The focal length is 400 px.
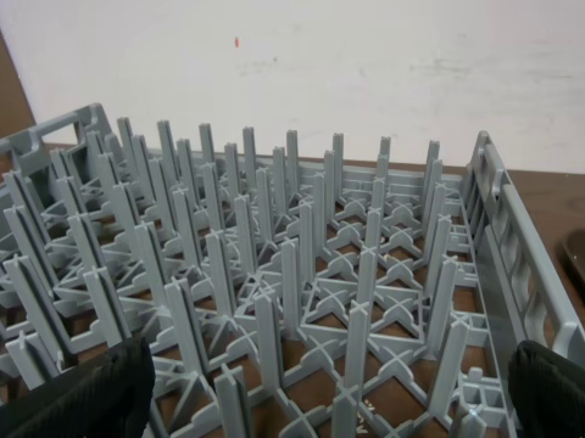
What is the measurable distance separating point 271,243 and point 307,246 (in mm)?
79

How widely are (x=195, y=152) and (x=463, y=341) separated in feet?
1.337

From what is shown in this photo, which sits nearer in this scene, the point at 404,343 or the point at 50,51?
the point at 404,343

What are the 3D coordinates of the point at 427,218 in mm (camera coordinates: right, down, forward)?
(140, -1, 398)

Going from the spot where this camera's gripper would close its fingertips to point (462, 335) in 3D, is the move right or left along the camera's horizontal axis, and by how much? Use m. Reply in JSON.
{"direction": "right", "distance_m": 0.079}

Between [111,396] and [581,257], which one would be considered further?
[581,257]

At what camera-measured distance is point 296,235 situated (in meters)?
0.412

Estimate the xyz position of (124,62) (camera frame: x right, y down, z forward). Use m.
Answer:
(-0.244, -0.230, 0.605)

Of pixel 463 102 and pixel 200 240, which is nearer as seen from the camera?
pixel 200 240

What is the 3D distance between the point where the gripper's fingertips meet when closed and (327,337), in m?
0.211

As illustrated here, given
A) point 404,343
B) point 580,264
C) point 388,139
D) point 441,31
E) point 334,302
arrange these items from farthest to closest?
1. point 441,31
2. point 388,139
3. point 580,264
4. point 334,302
5. point 404,343

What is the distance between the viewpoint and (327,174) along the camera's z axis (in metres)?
0.450

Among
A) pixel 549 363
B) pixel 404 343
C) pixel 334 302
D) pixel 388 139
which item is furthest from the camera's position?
pixel 388 139

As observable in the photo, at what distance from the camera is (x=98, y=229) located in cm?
43.0

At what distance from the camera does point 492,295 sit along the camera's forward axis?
29.4cm

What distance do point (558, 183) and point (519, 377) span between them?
55.4 cm

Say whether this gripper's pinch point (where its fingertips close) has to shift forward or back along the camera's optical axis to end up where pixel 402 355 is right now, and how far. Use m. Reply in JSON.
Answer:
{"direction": "forward", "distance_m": 0.173}

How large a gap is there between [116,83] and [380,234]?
48.2 centimetres

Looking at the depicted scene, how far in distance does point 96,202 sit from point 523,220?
444mm

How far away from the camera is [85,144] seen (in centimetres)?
50.5

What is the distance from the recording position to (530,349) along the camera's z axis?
83mm

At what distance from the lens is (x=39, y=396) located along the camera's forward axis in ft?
0.226

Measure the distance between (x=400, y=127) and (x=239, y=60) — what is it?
9.80 inches

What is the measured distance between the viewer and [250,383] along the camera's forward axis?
0.268 m

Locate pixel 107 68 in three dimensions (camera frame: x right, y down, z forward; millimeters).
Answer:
(-272, -224, 616)

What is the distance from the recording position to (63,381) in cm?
7.4

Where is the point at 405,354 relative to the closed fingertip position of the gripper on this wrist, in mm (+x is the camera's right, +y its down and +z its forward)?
(70, 61, 175)
